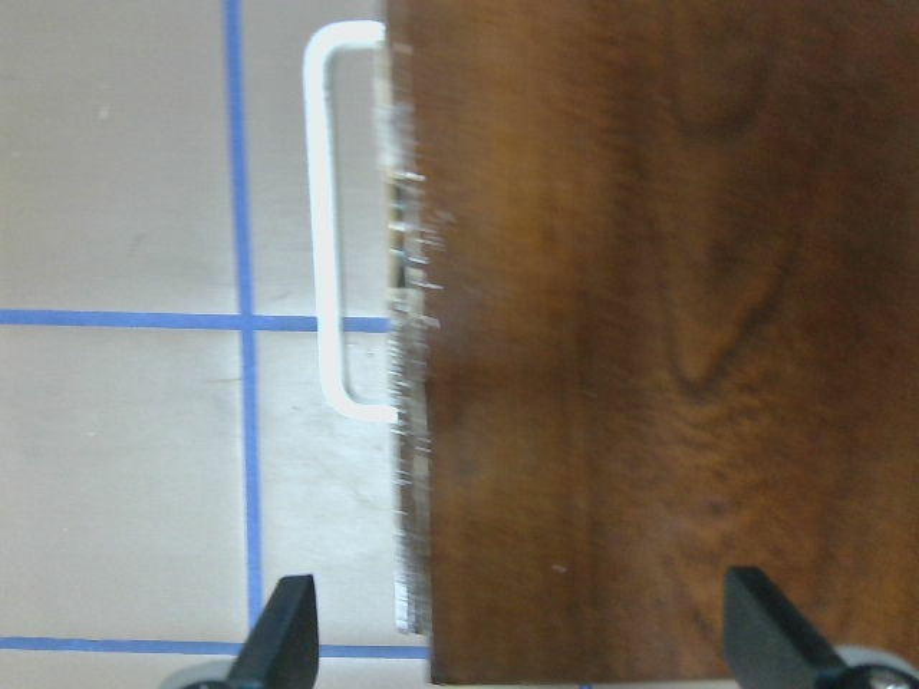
sensor-to-handle distance: 0.417 m
sideways alignment to the handle: 0.078 m to the left
required vertical gripper shift to the handle, wrist frame: 0.223 m up
